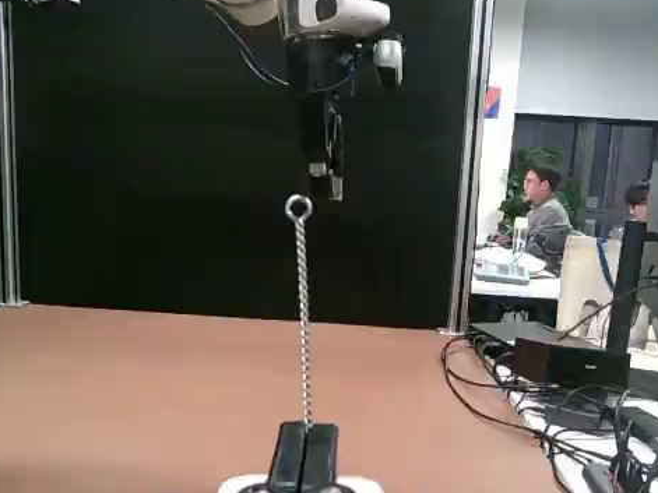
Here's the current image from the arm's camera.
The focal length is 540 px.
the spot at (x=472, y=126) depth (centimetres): 129.2
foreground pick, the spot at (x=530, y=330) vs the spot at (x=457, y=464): spot at (x=457, y=464)
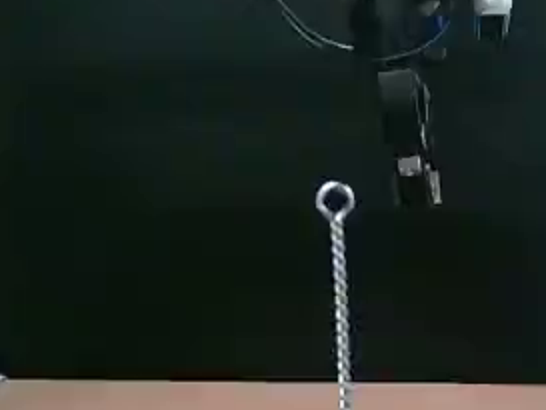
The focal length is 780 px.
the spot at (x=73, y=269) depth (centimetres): 144.3
